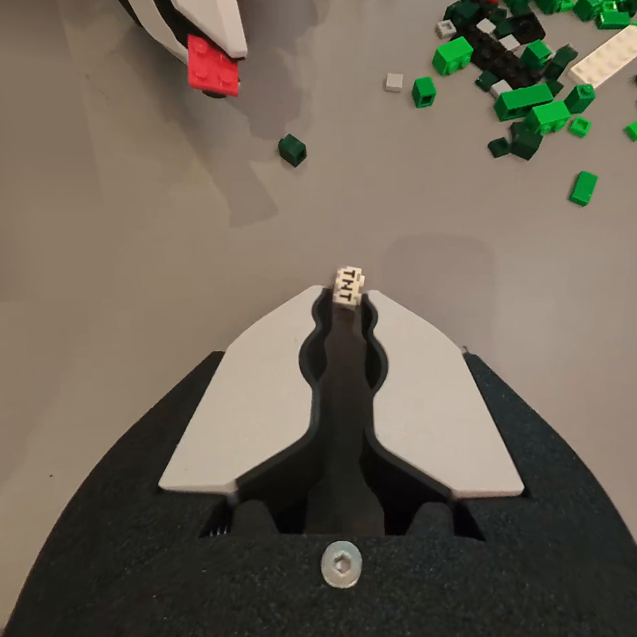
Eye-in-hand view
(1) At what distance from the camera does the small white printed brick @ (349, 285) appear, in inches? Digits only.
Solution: 5.7
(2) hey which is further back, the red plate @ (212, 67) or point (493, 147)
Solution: point (493, 147)
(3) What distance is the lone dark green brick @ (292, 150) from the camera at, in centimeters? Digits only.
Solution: 15.8
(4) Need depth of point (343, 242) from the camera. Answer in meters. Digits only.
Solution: 0.155
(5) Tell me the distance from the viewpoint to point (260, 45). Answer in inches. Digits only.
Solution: 7.2
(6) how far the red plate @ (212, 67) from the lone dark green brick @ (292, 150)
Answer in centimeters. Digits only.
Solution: 4.3
